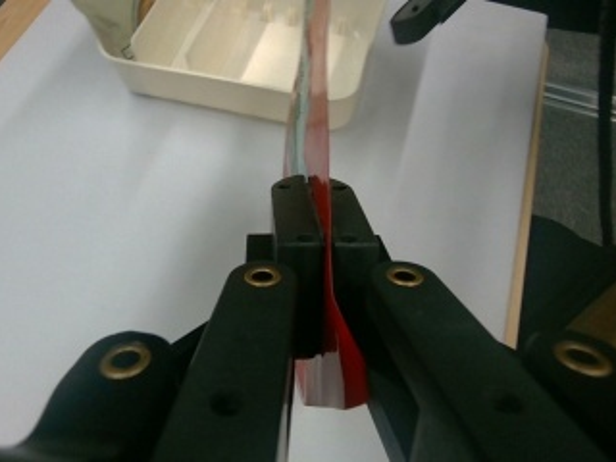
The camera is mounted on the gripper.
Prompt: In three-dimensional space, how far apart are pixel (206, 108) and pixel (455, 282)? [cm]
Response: Estimated: 25.9 cm.

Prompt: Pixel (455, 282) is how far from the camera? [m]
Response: Somewhere near 0.318 m.

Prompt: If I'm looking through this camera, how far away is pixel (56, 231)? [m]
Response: Estimated at 0.323 m.

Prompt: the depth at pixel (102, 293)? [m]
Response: Close to 0.303 m.

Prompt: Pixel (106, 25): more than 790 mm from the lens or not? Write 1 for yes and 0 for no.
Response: 0

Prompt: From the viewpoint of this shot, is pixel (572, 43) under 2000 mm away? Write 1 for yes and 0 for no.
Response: 1

